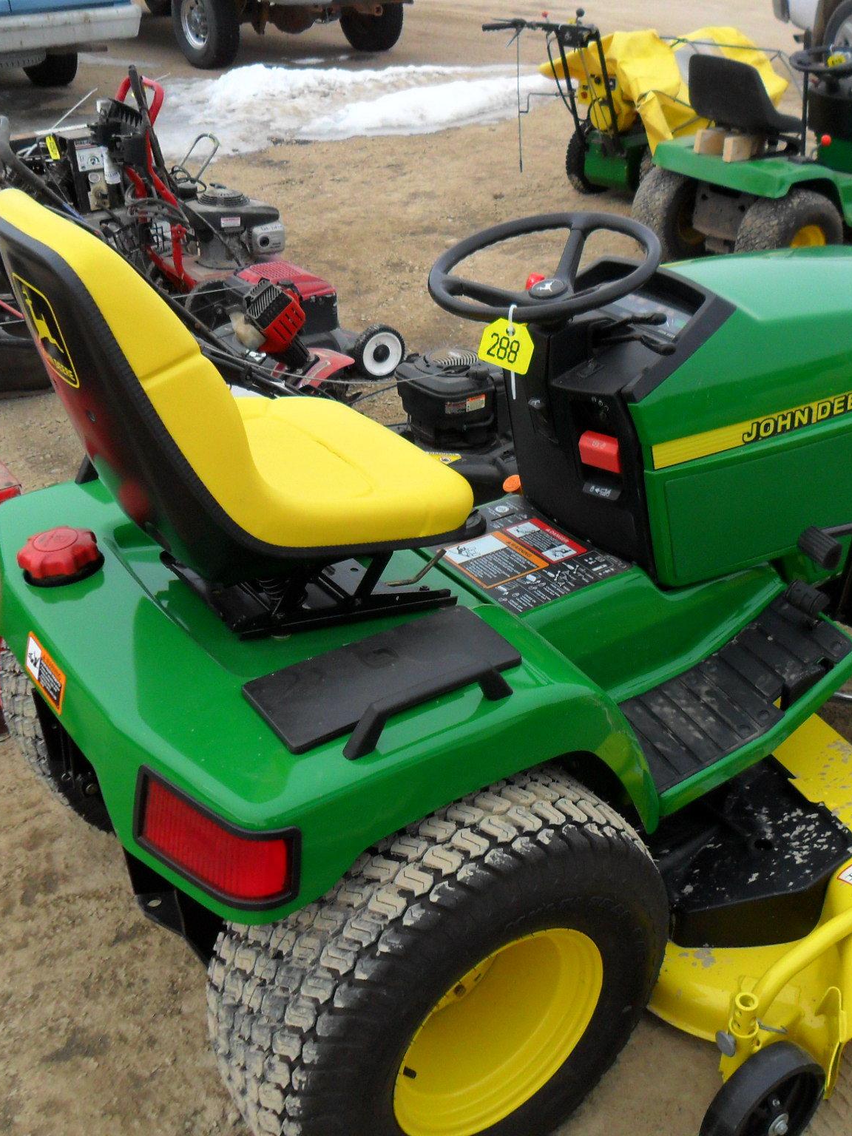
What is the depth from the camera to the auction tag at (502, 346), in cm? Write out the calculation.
Opposite edges: (480, 337), (532, 353)
Real size across the view ≈ 10.5 cm
Apparent size = √((532 - 480)² + (353 - 337)²) = 54 px
Focal length ≈ 1110 px
Distance = focal length · real size / apparent size = 1110 · 10.5 / 54 = 215.8 cm
